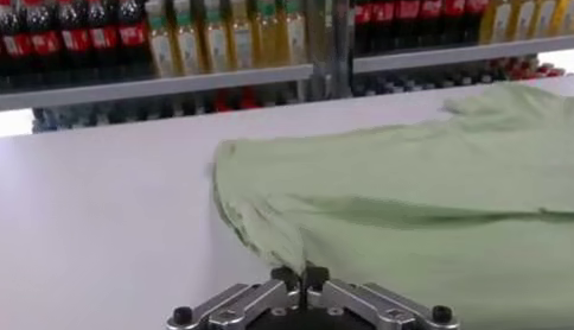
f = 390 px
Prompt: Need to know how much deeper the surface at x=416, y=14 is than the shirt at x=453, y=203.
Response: 77.8 centimeters

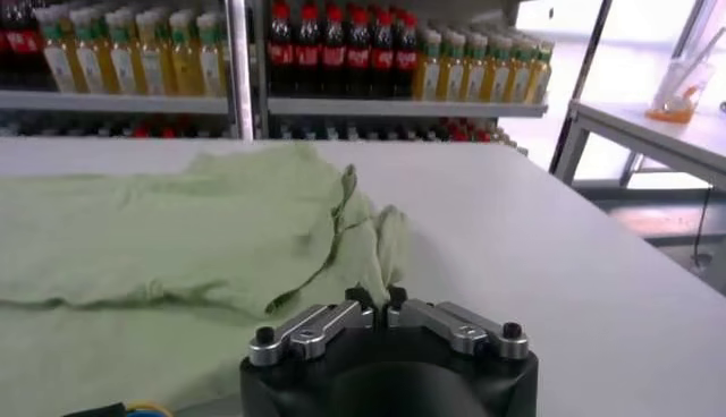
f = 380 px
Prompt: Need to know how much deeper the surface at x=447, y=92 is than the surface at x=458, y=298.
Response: 82.8 centimeters

